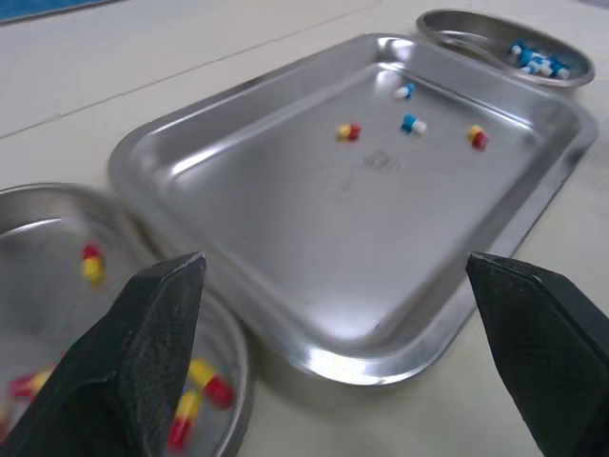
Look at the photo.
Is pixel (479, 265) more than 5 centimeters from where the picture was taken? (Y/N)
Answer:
Y
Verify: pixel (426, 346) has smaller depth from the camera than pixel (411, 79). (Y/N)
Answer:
Y
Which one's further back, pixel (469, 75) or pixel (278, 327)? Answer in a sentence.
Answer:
Measured from the camera, the farther of pixel (469, 75) and pixel (278, 327) is pixel (469, 75).
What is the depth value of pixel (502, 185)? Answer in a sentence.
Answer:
Pixel (502, 185) is at a depth of 25.3 centimeters.
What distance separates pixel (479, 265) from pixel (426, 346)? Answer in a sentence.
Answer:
distance from pixel (479, 265) to pixel (426, 346) is roughly 6.6 centimeters
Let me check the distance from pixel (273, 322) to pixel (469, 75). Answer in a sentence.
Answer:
Between pixel (273, 322) and pixel (469, 75), the distance is 28.8 centimeters.
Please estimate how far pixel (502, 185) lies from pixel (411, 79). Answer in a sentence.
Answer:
The vector from pixel (502, 185) to pixel (411, 79) has a length of 14.9 centimeters.
